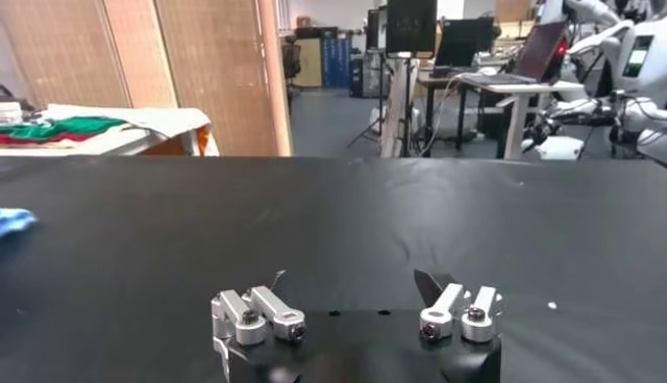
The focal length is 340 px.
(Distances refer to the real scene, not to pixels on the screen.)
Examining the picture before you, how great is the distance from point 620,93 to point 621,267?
1202mm

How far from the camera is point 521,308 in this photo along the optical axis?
0.290m

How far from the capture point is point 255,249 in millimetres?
391

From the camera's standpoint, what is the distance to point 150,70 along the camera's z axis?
6.215 ft

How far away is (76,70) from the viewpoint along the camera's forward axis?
78.58 inches

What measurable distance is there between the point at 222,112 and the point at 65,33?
98.0cm

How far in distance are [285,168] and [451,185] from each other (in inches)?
11.40

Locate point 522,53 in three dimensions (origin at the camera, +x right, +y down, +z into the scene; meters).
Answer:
(0.924, -0.707, 1.676)

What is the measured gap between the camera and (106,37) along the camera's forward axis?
6.482ft

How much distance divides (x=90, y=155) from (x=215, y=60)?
1.265 meters

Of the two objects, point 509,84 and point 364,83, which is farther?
point 364,83

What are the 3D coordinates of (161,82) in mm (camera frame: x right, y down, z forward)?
(-961, -631, 1878)

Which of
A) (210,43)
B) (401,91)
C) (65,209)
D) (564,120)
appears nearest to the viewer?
(65,209)

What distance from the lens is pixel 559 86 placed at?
4.514 feet

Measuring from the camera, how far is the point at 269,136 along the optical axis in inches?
82.84

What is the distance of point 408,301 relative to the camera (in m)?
0.305

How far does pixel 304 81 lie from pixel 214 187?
5987 millimetres

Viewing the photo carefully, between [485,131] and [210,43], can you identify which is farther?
[485,131]

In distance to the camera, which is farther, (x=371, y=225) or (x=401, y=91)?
(x=401, y=91)

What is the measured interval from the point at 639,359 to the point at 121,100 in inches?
100.49

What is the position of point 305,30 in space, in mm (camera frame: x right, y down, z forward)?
(-498, -2822, 5792)

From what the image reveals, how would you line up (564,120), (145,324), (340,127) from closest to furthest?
(145,324)
(564,120)
(340,127)

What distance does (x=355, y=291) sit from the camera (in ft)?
1.048
